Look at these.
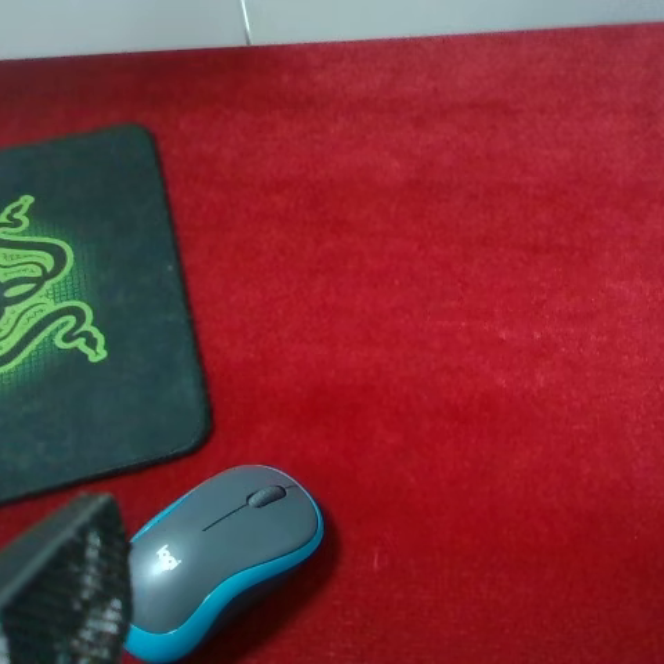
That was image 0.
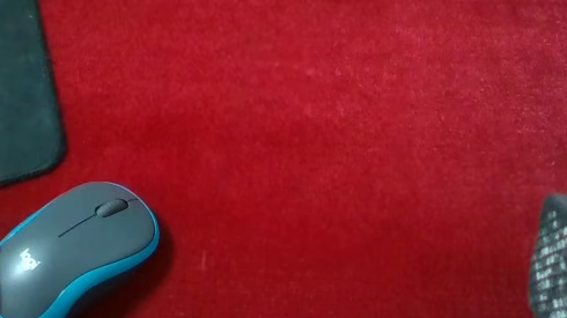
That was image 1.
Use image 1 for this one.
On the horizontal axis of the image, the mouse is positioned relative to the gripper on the left.
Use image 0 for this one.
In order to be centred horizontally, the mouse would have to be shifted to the right.
